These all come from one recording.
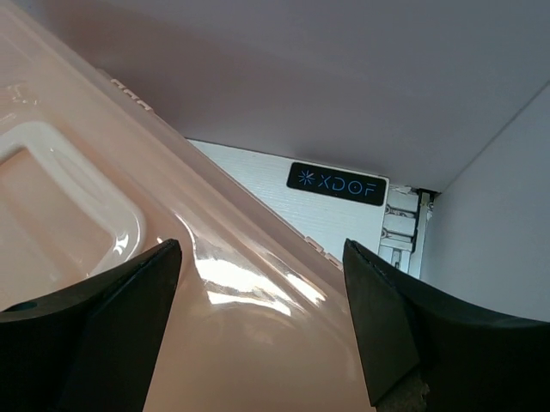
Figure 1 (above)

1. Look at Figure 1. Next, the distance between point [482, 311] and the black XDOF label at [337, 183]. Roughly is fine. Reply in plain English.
Around 312 millimeters.
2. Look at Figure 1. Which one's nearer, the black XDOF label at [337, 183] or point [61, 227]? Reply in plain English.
Point [61, 227], I think.
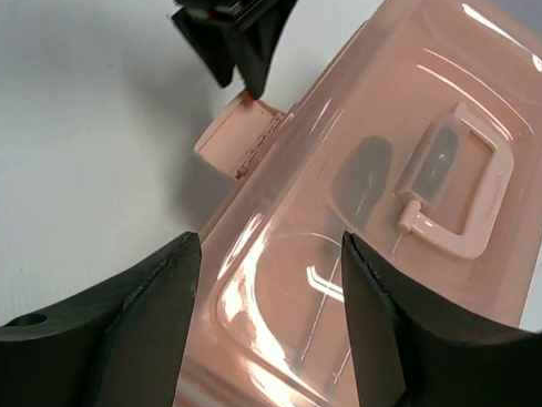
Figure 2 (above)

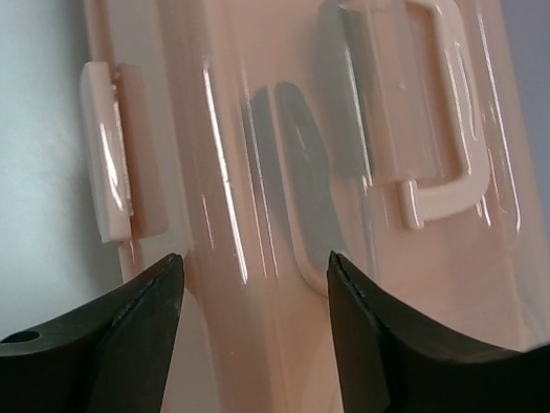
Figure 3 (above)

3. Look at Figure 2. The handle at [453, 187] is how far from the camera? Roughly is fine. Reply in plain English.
Approximately 295 millimeters.
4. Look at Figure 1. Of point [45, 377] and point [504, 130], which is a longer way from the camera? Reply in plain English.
The more distant is point [504, 130].
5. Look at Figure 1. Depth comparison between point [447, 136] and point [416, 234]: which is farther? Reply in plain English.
Point [416, 234], it's more distant.
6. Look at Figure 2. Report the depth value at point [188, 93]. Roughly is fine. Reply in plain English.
About 507 millimeters from the camera.
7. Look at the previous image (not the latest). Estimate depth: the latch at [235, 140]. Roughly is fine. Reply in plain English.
Roughly 373 millimeters from the viewpoint.
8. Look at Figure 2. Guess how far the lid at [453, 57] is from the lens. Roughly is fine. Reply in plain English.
It's about 340 millimeters away.
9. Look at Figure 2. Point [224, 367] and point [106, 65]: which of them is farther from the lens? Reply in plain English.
That would be point [106, 65].
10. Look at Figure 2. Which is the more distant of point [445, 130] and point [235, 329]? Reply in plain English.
Probably point [445, 130].
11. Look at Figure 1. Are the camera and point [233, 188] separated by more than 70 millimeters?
yes
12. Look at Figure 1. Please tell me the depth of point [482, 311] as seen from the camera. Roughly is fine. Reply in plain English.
77 millimeters.
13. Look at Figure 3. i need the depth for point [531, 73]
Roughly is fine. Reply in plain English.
Roughly 386 millimeters from the viewpoint.
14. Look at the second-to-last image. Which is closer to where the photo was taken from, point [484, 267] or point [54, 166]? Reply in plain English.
Closer: point [484, 267]
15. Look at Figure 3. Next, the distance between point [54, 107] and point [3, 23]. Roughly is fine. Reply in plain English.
roughly 68 millimeters
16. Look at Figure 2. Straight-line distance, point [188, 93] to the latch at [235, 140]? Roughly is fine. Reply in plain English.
Roughly 166 millimeters in a straight line.
